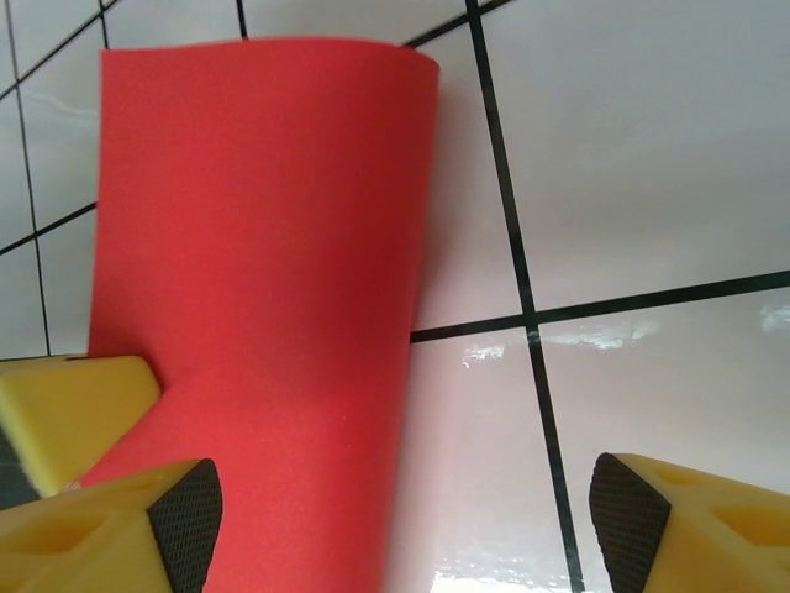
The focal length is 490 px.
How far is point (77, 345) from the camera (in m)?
0.285
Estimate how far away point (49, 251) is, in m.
0.298
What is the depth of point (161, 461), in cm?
15.1
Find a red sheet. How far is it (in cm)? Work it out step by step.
Position in the image: (261, 247)
Endpoints: (92, 307), (413, 321)
Size in the image = √((413 - 92)² + (321 - 307)²) = 321 px
Actual size ≈ 10.0 cm
Distance from the camera = focal length × actual size / size in the image = 490 × 10.0 / 321 = 15.3 cm
